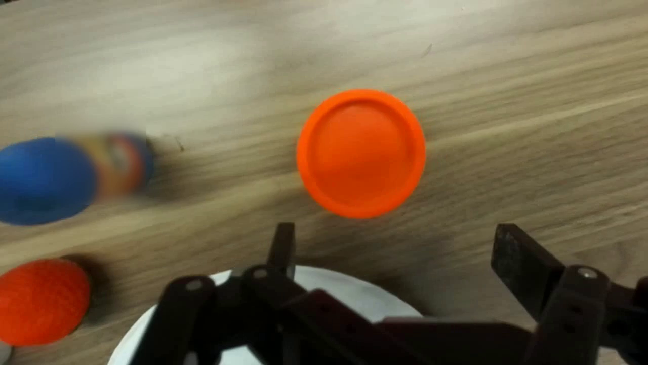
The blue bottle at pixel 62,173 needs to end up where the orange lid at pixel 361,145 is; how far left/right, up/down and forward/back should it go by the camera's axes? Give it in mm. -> right: 111; up: 12; forward: 12
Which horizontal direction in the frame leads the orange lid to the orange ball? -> left
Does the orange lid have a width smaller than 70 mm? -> Yes
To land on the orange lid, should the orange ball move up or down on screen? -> up
